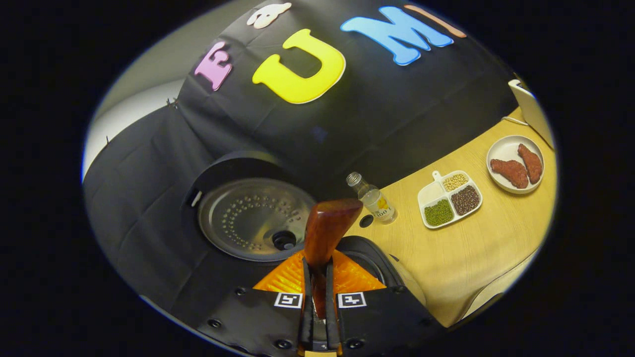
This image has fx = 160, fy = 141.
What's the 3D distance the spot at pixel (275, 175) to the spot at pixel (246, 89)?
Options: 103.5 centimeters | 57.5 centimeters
57.5 centimeters
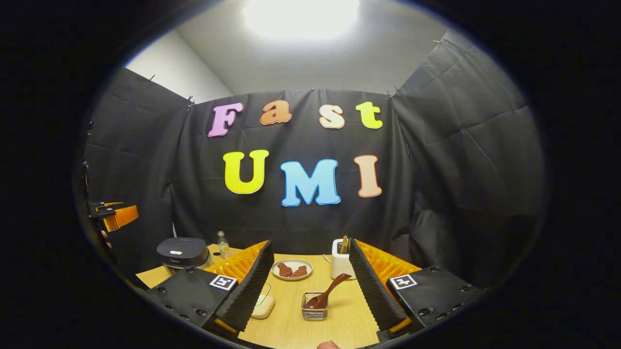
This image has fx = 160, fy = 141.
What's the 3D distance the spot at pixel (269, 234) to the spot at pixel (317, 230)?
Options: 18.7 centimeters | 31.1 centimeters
31.1 centimeters
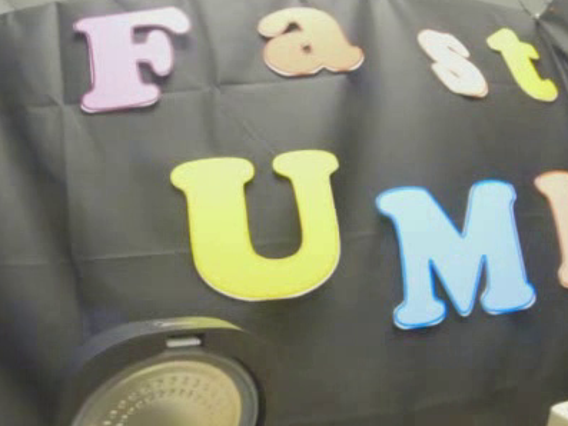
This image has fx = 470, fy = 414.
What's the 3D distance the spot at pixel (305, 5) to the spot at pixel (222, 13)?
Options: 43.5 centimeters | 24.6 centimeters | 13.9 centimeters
24.6 centimeters
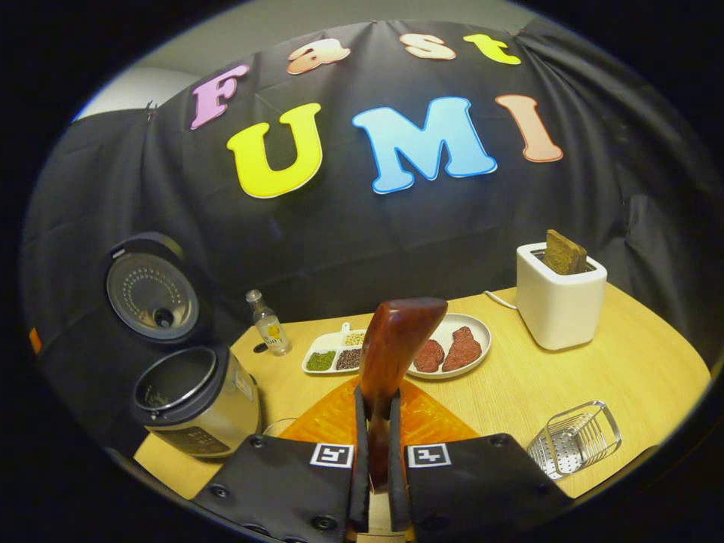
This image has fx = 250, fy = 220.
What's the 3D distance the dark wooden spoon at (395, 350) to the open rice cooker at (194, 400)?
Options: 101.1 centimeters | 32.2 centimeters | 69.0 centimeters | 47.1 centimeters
32.2 centimeters
